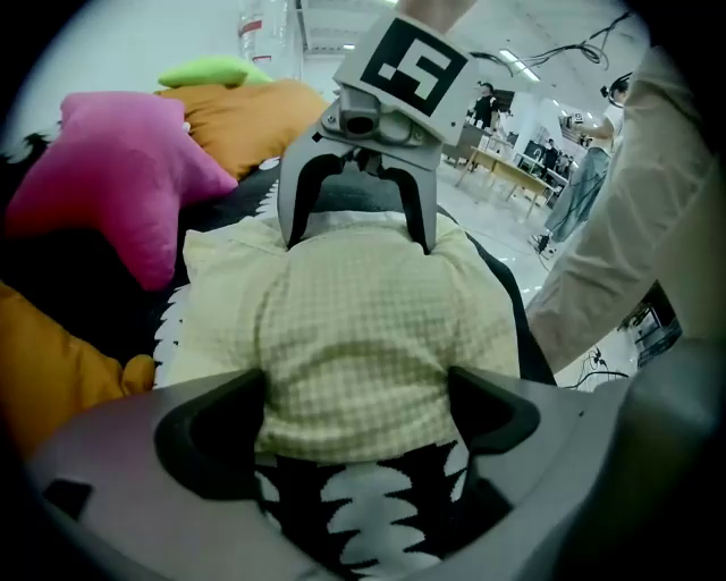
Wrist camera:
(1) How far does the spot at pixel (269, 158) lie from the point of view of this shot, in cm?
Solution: 29.8 centimetres
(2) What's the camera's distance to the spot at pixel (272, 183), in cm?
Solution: 24.9 centimetres
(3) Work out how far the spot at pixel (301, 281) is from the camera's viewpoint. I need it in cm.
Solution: 9.6 centimetres
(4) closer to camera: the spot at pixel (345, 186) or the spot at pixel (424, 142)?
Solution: the spot at pixel (424, 142)
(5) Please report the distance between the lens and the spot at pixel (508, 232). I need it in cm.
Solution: 122.2 centimetres
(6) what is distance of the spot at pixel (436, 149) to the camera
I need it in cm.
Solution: 11.5 centimetres
